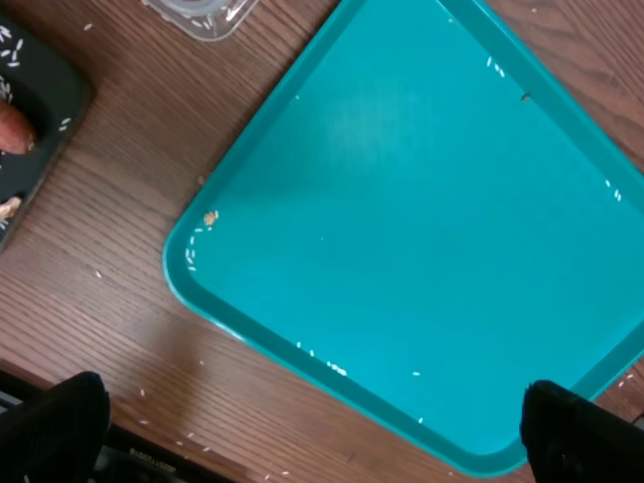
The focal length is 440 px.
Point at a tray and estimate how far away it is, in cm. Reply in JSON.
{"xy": [444, 254], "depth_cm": 36.4}
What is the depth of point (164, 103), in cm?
30.0
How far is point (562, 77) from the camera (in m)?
0.33
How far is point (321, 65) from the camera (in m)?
0.30
